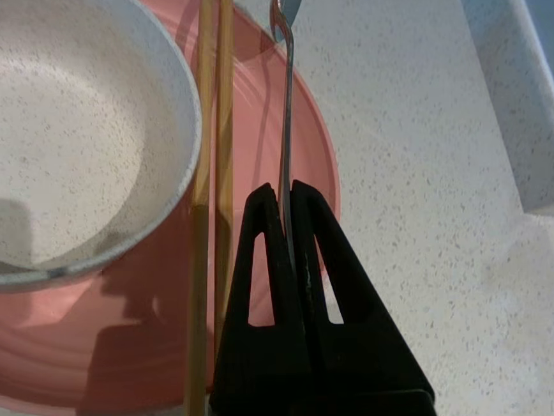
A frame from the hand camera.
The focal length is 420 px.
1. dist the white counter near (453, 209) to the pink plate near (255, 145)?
Best guess: 0.160 m.
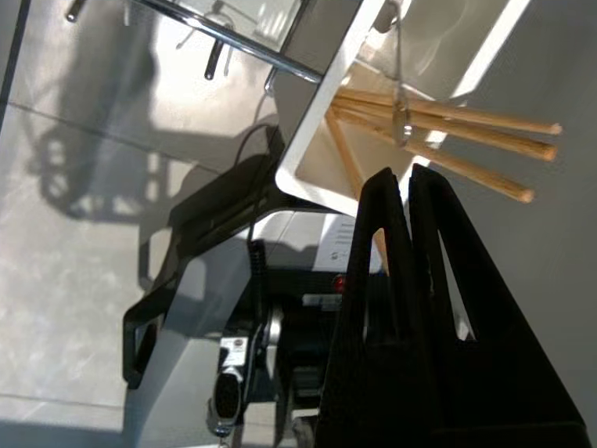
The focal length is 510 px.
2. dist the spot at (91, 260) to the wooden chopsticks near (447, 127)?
Best guess: 0.843 m.
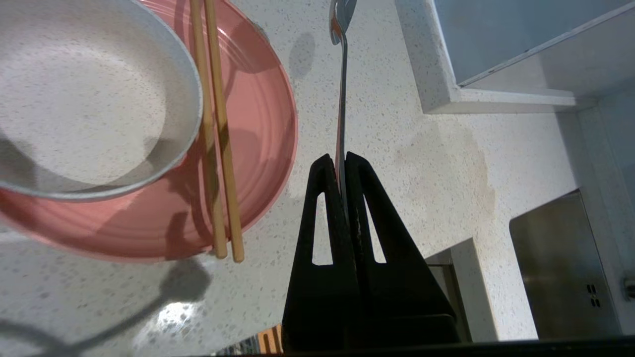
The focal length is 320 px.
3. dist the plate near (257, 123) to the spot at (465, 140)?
Best guess: 0.326 m.
